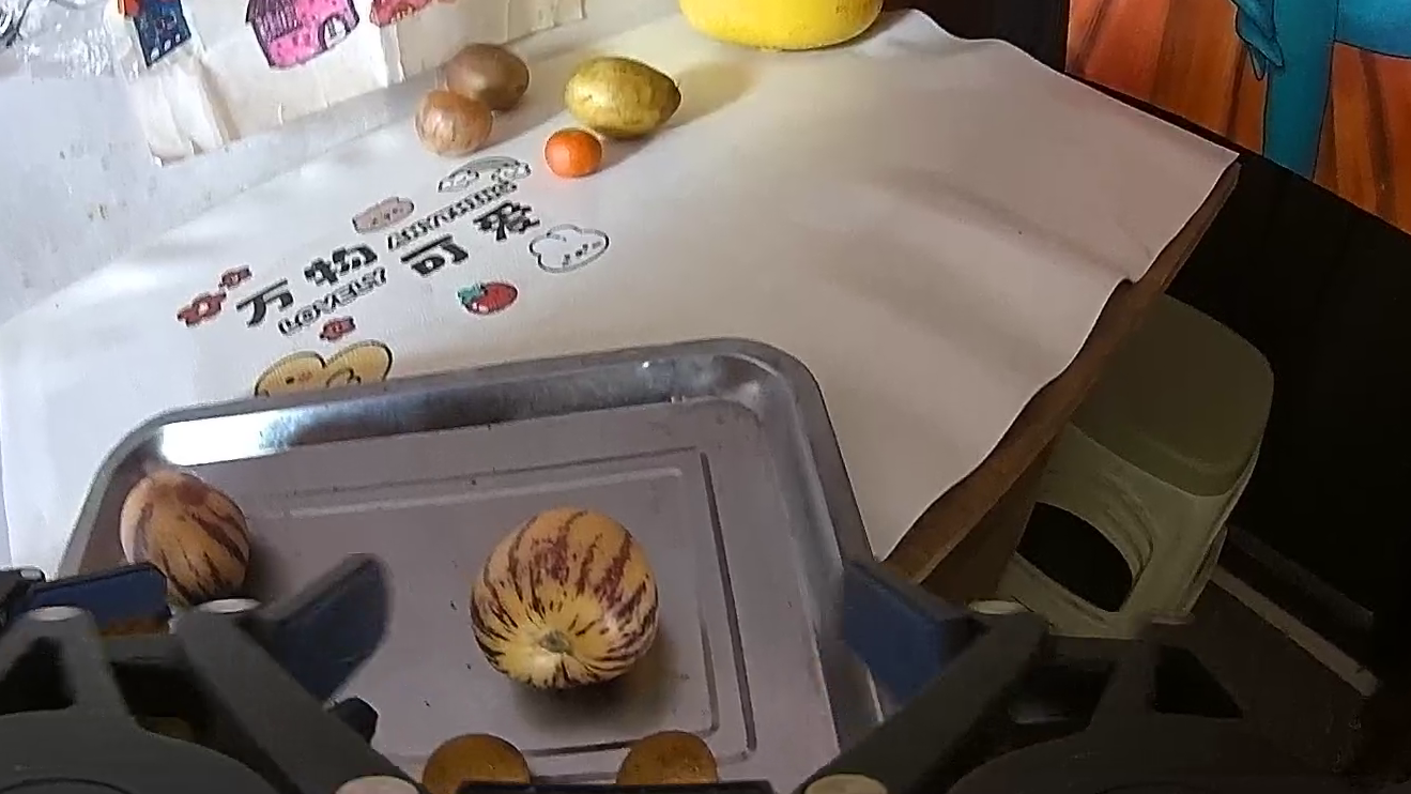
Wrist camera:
Please check if the golden fruit at pixel (565, 599)'s width goes beyond 8 centimetres. Format: JSON
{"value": false}

Tell me the width of the yellow fruit at pixel (618, 97) in the real world. I need it in cm. Format: JSON
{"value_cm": 6.7}

Which is the far one, the yellow fruit at pixel (618, 97) or the golden fruit at pixel (565, 599)? Format: JSON
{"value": "yellow fruit"}

